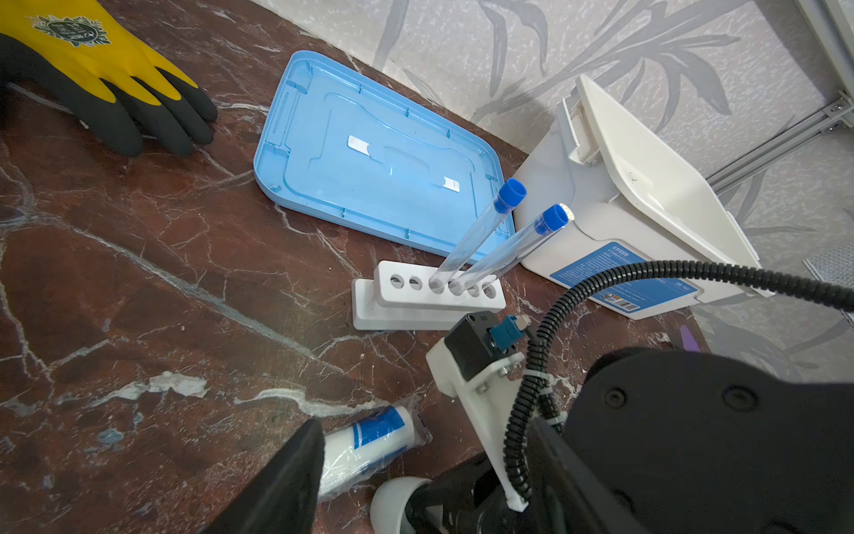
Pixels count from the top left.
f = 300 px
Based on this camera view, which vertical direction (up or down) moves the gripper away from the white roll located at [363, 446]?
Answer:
up
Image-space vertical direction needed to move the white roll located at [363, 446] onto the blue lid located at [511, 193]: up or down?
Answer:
up
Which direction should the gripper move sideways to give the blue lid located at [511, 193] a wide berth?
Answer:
left
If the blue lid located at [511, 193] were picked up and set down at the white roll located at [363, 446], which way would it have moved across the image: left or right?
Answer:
left
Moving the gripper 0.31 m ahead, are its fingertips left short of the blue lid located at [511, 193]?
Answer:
no
